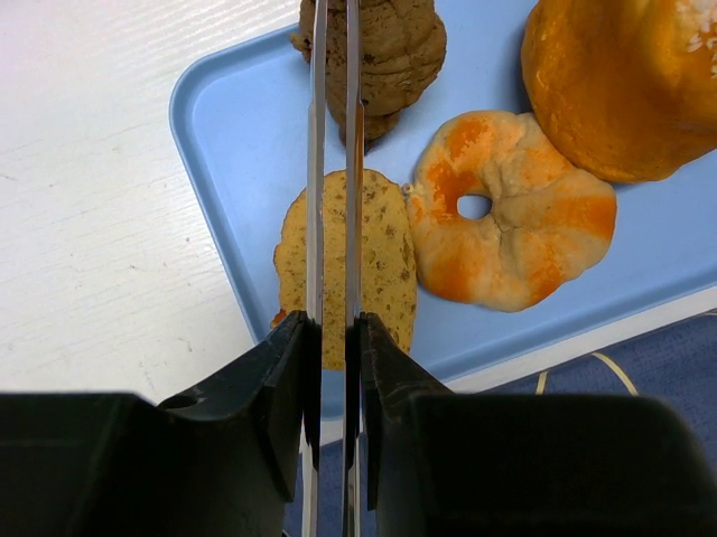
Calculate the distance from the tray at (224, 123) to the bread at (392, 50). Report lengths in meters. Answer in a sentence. The 3D distance between the tray at (224, 123) and the bread at (392, 50) comes to 0.114 meters.
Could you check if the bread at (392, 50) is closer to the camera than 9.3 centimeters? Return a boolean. false
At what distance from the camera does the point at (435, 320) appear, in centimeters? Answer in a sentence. The estimated depth of the point at (435, 320) from the camera is 26.7 centimeters.
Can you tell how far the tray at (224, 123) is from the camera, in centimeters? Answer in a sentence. The z-distance from the camera to the tray at (224, 123) is 25.1 centimeters.
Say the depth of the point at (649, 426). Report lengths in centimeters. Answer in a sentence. The camera is separated from the point at (649, 426) by 3.3 centimeters.
